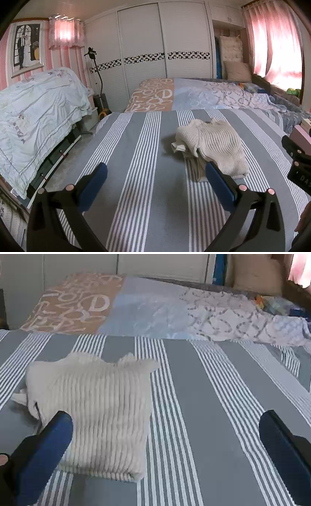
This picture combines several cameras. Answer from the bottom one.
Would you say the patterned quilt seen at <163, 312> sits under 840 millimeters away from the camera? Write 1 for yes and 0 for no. 0
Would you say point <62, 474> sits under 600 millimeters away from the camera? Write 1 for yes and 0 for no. 1
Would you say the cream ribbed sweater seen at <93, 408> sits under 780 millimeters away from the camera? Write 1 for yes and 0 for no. 1
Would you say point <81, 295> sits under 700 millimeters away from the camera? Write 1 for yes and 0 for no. 0
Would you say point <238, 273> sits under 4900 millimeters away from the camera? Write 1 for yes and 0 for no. 1
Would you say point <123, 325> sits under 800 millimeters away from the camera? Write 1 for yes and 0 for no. 0
